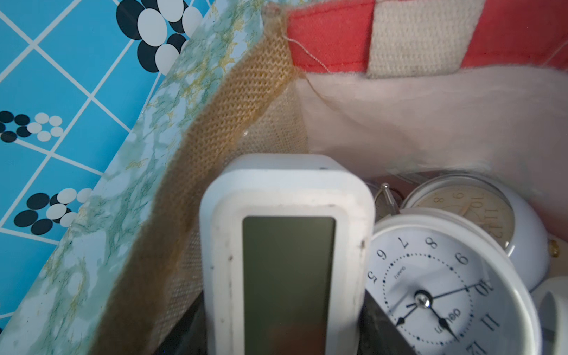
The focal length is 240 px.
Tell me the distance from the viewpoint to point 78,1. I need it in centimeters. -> Around 30.5 cm
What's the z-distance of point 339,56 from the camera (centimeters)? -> Around 10.2 cm
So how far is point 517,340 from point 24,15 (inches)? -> Around 19.8 in
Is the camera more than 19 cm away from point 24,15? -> Yes
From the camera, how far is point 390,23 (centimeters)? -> Around 9.2 cm
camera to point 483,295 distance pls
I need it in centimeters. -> Around 11.2 cm
